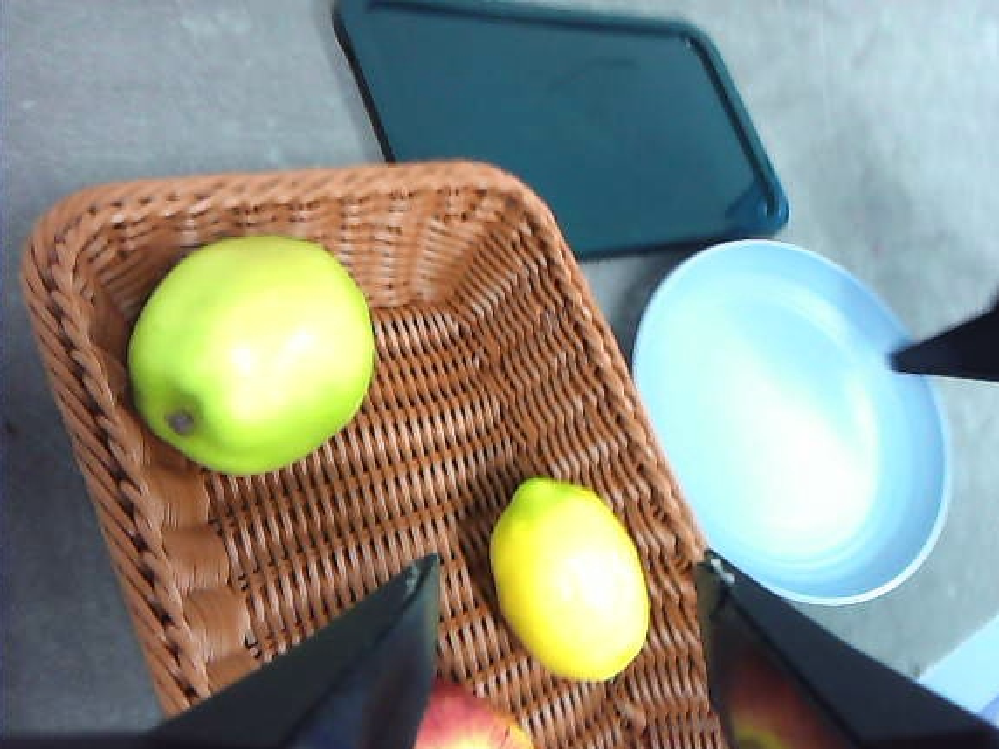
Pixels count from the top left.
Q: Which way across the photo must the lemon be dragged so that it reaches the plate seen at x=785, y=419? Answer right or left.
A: right
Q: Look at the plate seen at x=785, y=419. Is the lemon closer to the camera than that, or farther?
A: closer
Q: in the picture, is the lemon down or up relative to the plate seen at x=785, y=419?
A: down
